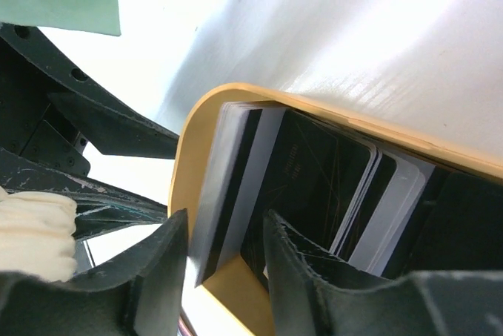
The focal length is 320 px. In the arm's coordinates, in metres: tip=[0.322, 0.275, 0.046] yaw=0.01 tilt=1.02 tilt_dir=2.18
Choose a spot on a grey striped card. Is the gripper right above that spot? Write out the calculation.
Grey striped card: at (231, 185)
Going straight down, the gripper lands at: (244, 210)
Offset right in the image ≈ -0.001 m
Offset up in the image ≈ 0.014 m
Image right, in the arm's axes = (cos(yaw), sin(yaw)) = (cos(0.01), sin(0.01)) = (1.000, 0.010)
Image up, in the arm's axes = (-sin(yaw), cos(yaw)) = (-0.010, 1.000)
Move = offset right × image right + offset up × image up = -0.001 × (1.000, 0.010) + 0.014 × (-0.010, 1.000) = (-0.001, 0.014) m
New position = tip + move = (0.322, 0.275) + (-0.001, 0.014) = (0.321, 0.289) m
Length of the move = √((-0.001)² + 0.014²) = 0.014 m
Lined up (within 0.02 m)? 0.014 < 0.02, so yes
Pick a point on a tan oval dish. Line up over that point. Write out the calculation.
Tan oval dish: at (184, 159)
Going straight down, the gripper lands at: (244, 210)
Offset right in the image ≈ -0.031 m
Offset up in the image ≈ 0.025 m
Image right, in the arm's axes = (cos(yaw), sin(yaw)) = (cos(0.01), sin(0.01)) = (1.000, 0.010)
Image up, in the arm's axes = (-sin(yaw), cos(yaw)) = (-0.010, 1.000)
Move = offset right × image right + offset up × image up = -0.031 × (1.000, 0.010) + 0.025 × (-0.010, 1.000) = (-0.031, 0.025) m
New position = tip + move = (0.322, 0.275) + (-0.031, 0.025) = (0.291, 0.300) m
Length of the move = √((-0.031)² + 0.025²) = 0.040 m
Lined up before moving (within 0.02 m)? 0.040 ≥ 0.02, so no
